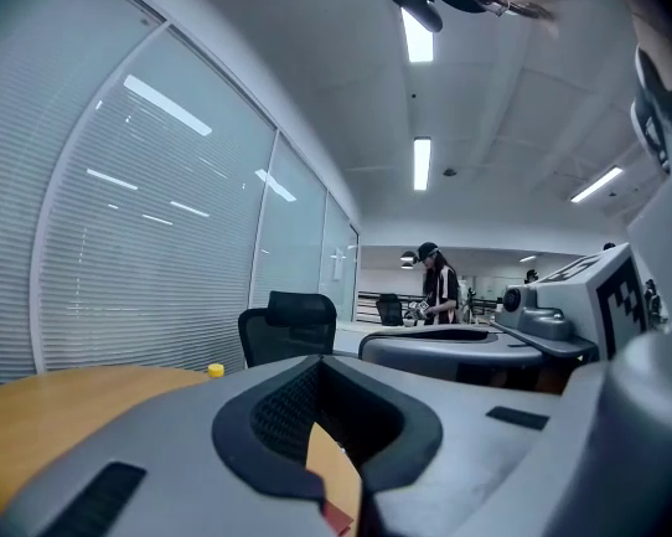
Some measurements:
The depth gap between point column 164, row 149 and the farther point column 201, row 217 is 254 millimeters.
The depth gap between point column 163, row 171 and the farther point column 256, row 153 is 559 millimeters.
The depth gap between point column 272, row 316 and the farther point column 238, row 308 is 348 millimeters.
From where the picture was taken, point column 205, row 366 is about 839 millimeters away.
